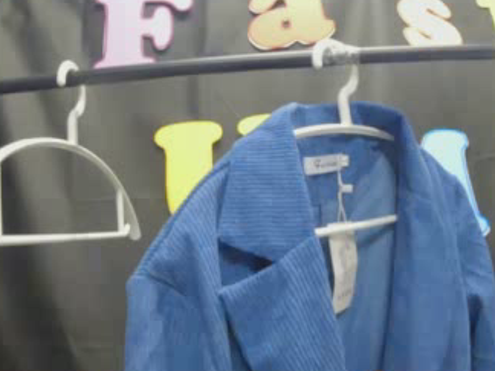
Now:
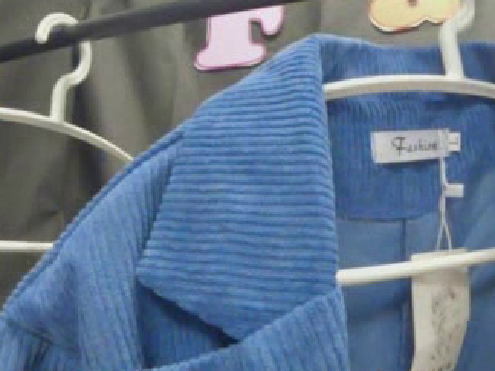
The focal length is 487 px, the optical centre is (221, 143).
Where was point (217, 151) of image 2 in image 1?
[250, 176]
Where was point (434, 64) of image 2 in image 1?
[335, 116]
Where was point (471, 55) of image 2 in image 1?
[355, 110]
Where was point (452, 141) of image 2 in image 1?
[344, 160]
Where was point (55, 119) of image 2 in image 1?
[70, 143]
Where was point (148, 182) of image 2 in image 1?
[211, 197]
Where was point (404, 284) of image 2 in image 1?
[323, 239]
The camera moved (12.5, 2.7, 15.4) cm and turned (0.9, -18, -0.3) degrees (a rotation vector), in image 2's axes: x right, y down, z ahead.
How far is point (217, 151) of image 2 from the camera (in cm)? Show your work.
Match in image 1: (250, 176)
Lens distortion: too large to triangulate
Depth ≈ 16.1 cm
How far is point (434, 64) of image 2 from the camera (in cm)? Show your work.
Match in image 1: (335, 116)
Lens distortion: too large to triangulate
Depth ≈ 23.7 cm
